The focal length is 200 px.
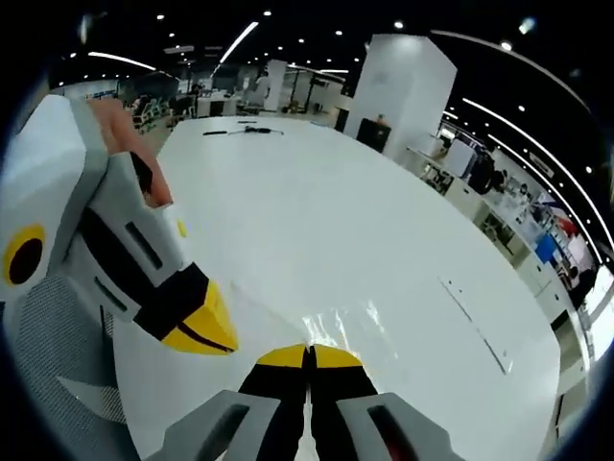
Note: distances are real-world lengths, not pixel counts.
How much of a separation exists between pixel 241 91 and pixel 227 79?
0.594 metres

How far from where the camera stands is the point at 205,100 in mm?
3498

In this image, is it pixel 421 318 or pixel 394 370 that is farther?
pixel 421 318

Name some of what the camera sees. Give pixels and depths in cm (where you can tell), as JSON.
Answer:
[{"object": "white pillar", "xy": [403, 86], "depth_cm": 170.0}, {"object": "chair", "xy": [58, 370]}, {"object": "bag", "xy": [347, 321], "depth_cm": 26.1}]

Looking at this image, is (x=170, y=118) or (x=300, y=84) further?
(x=300, y=84)

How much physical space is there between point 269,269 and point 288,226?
0.114m

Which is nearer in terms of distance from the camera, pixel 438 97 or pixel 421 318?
pixel 421 318

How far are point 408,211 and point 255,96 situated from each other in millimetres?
5683

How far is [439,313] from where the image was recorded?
0.298 m

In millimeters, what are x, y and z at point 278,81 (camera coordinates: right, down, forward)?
(-856, -4748, 4464)

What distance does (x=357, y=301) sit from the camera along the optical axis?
0.952 feet

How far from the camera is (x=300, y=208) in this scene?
441mm

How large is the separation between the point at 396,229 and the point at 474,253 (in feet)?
1.118

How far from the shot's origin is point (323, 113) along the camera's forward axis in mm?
5303

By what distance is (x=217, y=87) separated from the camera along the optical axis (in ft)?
12.541

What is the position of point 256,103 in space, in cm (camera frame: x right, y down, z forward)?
(-140.1, -383.3, 442.9)

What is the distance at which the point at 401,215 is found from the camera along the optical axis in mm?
540

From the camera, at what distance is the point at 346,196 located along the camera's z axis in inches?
21.29
